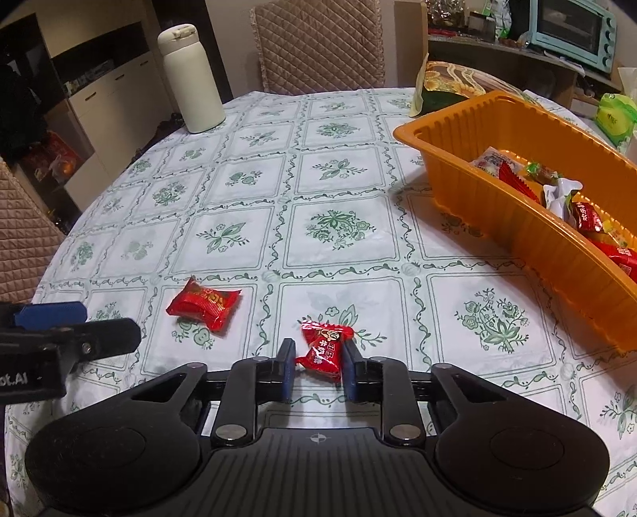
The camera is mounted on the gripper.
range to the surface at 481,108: 23 centimetres
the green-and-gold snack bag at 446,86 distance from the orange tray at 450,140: 15 centimetres
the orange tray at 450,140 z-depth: 22 centimetres
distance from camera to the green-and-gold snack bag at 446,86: 30 centimetres
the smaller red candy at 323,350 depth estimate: 15 centimetres
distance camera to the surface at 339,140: 32 centimetres
